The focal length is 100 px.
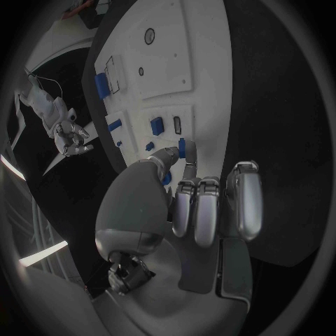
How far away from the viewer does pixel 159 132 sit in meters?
0.164

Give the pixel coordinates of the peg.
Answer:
(182,148)

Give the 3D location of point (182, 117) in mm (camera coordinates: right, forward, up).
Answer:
(18, 133, 60)

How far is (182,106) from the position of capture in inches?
4.90

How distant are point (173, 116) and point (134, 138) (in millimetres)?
166

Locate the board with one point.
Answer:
[203,49]

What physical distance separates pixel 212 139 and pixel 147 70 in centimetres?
13.4

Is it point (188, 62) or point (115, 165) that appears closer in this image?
point (188, 62)

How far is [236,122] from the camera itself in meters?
0.099

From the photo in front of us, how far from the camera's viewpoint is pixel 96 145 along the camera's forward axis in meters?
1.308

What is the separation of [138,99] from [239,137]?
19.6 centimetres

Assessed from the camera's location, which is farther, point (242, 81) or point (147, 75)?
point (147, 75)

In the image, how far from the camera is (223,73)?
0.254 ft

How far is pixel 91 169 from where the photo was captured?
1.193m

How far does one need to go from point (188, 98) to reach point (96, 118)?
583mm

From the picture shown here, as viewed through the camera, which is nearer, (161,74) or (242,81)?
(242,81)

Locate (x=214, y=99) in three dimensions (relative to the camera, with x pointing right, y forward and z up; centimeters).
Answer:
(5.6, 10.1, 6.9)

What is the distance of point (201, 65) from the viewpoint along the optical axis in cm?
8.7

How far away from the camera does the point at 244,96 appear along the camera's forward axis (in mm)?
79
